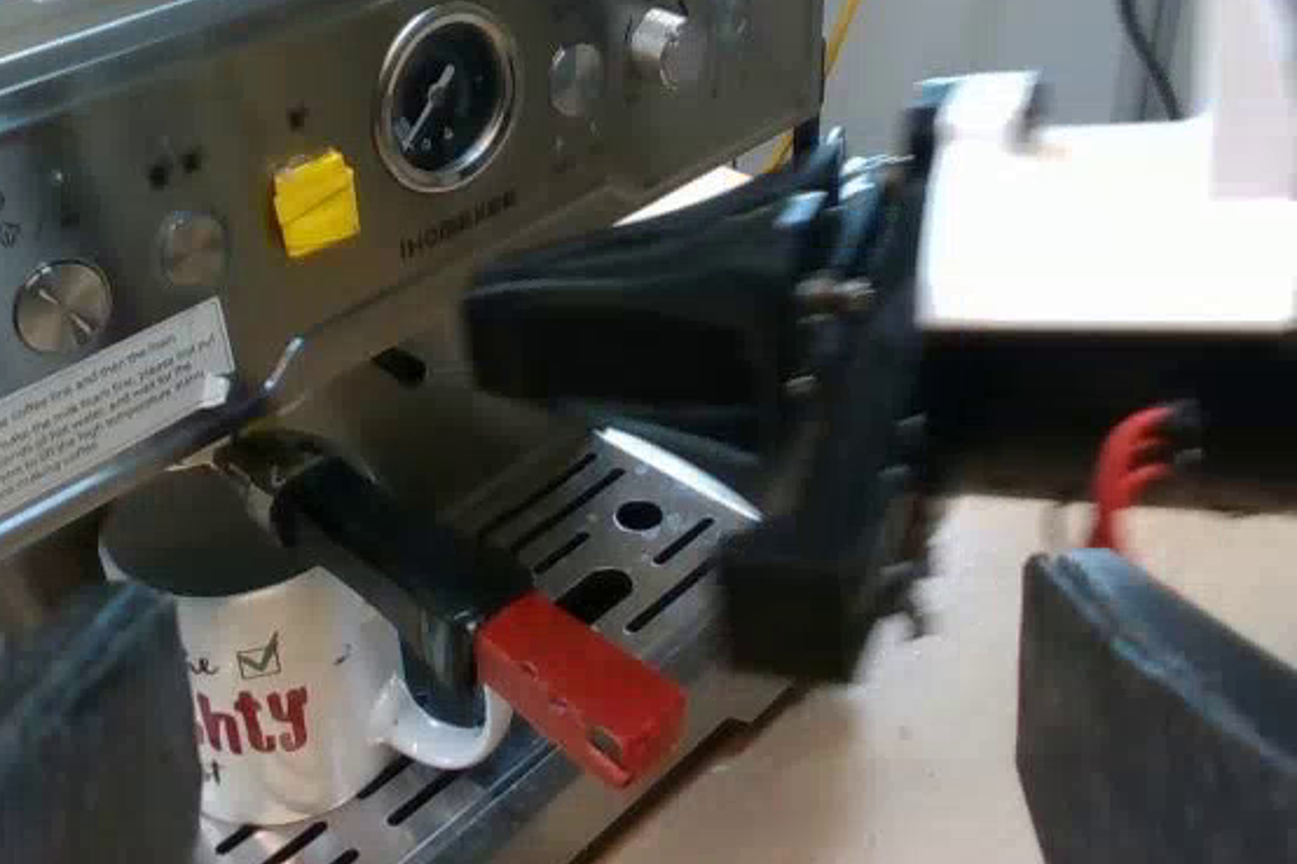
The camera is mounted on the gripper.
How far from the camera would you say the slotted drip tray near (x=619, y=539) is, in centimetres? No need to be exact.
That's 55 centimetres.

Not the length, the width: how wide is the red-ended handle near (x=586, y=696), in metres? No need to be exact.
Something like 0.02 metres.

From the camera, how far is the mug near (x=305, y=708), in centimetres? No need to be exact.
Its depth is about 42 centimetres.

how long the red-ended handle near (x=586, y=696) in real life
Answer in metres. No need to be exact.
Looks like 0.05 metres.

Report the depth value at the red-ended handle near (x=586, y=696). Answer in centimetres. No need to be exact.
Roughly 29 centimetres from the viewpoint.

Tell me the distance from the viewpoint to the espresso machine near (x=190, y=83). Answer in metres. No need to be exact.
That's 0.29 metres.

